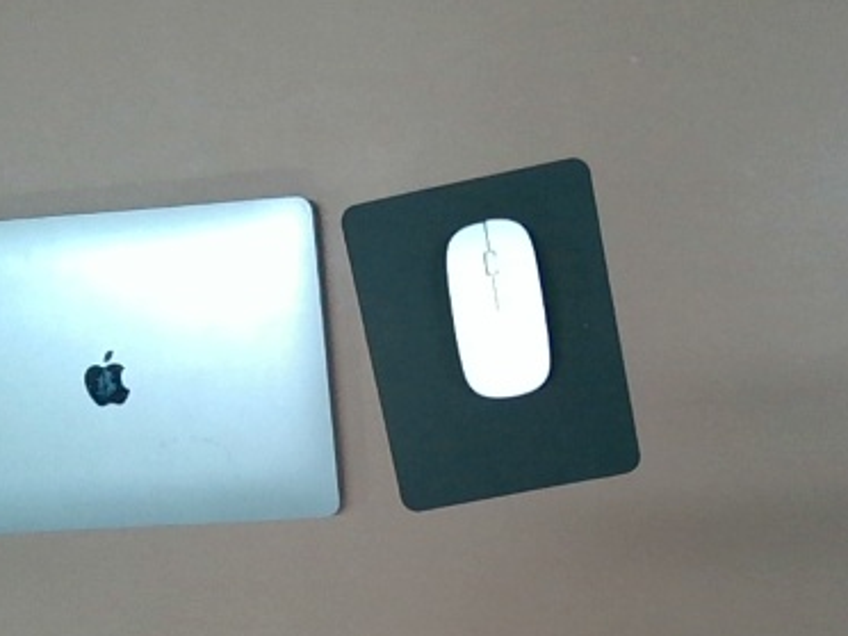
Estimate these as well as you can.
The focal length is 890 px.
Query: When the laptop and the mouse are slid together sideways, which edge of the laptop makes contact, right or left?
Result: right
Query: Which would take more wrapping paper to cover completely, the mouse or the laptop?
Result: the laptop
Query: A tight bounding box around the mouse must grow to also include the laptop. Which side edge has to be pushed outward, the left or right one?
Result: left
